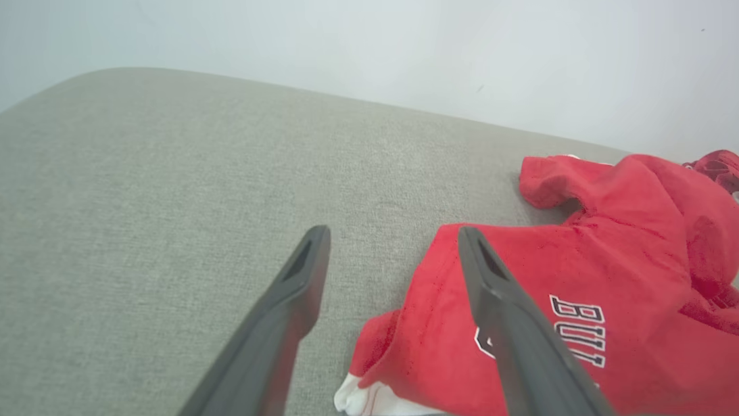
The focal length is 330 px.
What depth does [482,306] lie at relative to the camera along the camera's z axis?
8.0 centimetres

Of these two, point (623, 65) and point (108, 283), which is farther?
point (623, 65)

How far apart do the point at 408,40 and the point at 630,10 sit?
1.299 ft

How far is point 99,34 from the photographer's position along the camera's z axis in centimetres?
55.2

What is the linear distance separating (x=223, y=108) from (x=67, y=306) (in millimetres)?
233

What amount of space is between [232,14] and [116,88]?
0.267m

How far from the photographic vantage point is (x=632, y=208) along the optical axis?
20.6cm

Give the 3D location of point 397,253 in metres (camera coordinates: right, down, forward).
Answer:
(0.019, 0.031, 0.216)

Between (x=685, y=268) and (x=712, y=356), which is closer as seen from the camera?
(x=712, y=356)

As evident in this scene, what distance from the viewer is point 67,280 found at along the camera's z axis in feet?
0.562

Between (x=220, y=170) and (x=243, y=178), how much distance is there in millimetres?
21

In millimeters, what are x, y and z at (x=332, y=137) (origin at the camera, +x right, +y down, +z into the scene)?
(-35, -68, 320)

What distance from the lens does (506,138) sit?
1.348 ft

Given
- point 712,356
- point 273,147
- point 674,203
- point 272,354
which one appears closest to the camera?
point 272,354

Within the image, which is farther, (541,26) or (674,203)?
(541,26)

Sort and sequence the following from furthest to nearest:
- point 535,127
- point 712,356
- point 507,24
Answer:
point 535,127
point 507,24
point 712,356

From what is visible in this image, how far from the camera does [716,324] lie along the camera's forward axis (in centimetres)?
17.5

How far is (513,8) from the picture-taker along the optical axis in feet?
1.801

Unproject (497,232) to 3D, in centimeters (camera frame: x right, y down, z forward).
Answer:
(7.9, 1.5, 19.8)

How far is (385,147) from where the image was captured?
1.055ft

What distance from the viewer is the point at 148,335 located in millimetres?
157

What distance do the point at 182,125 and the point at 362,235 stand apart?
20.2 cm

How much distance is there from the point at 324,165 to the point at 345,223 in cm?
7.1
